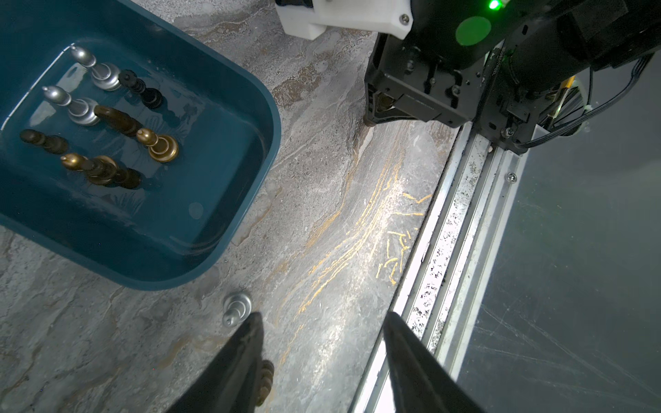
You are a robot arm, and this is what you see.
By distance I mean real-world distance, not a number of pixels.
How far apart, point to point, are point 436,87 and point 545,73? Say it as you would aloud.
twenty-one centimetres
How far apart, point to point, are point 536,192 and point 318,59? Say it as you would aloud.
twenty-nine centimetres
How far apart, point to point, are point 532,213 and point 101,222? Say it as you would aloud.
forty-four centimetres
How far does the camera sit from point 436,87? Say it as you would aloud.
fourteen centimetres
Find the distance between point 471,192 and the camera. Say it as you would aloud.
twenty-six centimetres
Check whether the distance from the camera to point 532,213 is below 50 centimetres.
yes
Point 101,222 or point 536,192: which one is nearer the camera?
point 101,222
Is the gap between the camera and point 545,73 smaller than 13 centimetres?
no
